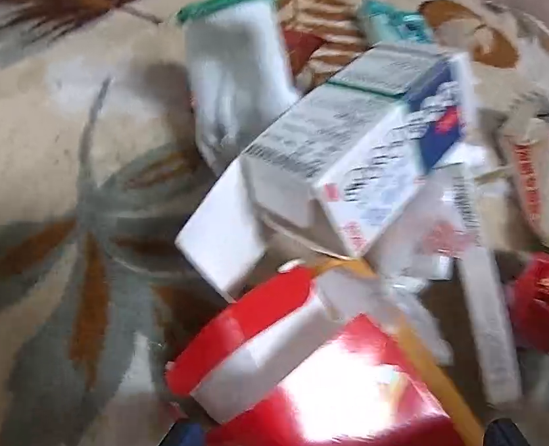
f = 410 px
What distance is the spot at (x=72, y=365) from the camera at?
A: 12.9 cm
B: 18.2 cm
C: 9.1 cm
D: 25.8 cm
A: 12.9 cm
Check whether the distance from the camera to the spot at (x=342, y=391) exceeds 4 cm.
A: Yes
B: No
A: Yes
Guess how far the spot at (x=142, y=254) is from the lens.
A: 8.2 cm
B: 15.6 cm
B: 15.6 cm
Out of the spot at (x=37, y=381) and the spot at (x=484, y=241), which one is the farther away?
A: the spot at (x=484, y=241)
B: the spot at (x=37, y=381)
A: the spot at (x=484, y=241)
